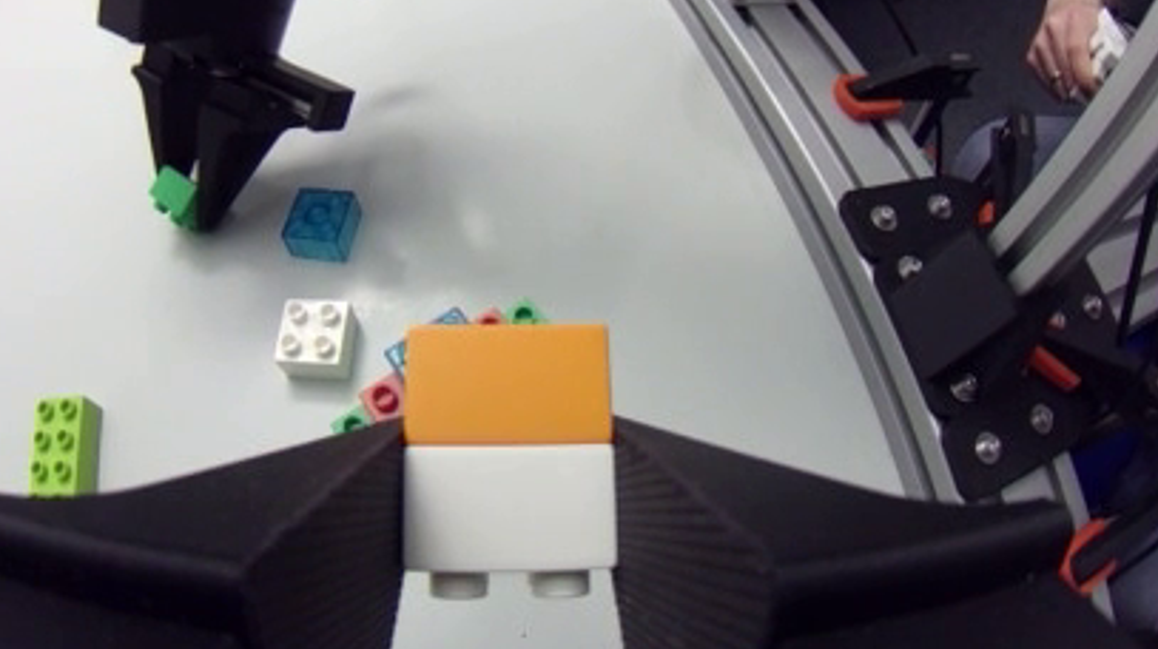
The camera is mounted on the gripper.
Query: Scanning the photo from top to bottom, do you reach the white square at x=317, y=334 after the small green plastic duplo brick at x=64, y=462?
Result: no
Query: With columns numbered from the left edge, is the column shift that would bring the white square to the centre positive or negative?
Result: positive
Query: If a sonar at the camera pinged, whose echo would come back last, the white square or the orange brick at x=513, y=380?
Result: the white square
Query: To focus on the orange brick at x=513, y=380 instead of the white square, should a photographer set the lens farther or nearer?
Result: nearer
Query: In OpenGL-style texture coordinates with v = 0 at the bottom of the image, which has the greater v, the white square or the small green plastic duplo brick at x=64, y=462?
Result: the white square
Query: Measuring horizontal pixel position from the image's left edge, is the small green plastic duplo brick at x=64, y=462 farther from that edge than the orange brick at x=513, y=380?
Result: no
